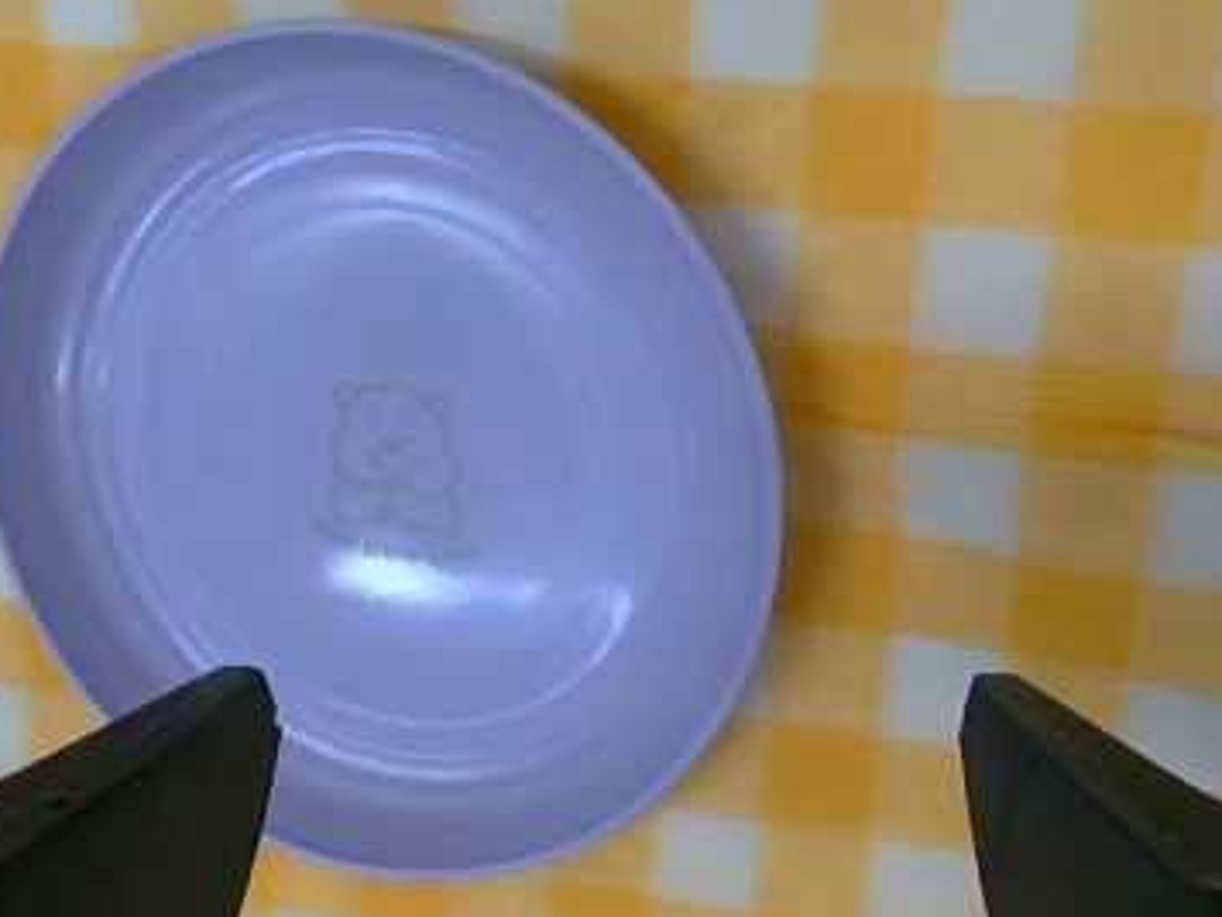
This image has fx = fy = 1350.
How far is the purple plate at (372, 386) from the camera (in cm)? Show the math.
Actual span ≈ 19.8 cm
Edges: (31, 175), (731, 707)
Span in the image = √((731 − 31)² + (707 − 175)²) = 879 px
Distance = focal length × actual span ÷ span in the image = 1350 × 19.8 ÷ 879 = 30.4 cm
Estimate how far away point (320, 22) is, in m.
0.27
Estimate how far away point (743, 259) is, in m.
0.29
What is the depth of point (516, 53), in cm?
28.8
